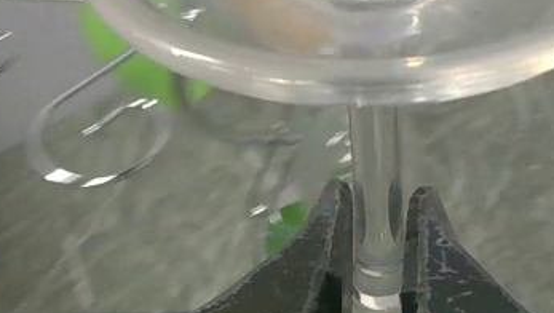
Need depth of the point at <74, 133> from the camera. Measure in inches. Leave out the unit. 30.4
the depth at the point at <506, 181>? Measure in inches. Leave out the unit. 22.9
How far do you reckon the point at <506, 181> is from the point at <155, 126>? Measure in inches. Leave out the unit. 14.2
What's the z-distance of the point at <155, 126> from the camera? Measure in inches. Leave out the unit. 29.2
